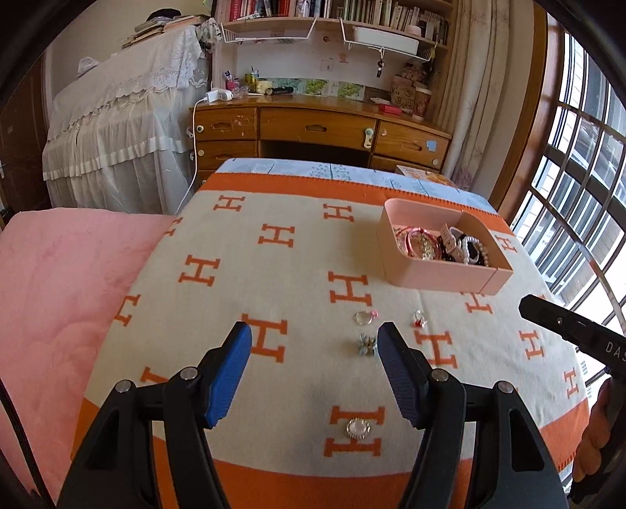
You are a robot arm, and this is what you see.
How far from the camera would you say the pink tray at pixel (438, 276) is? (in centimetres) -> 25.0cm
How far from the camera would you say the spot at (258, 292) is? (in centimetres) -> 24.7cm
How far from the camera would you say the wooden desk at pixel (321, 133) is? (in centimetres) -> 89.9cm
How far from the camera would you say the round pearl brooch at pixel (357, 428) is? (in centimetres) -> 15.9cm
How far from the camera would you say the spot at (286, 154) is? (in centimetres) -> 103.1cm
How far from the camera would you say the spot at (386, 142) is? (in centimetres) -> 88.4cm
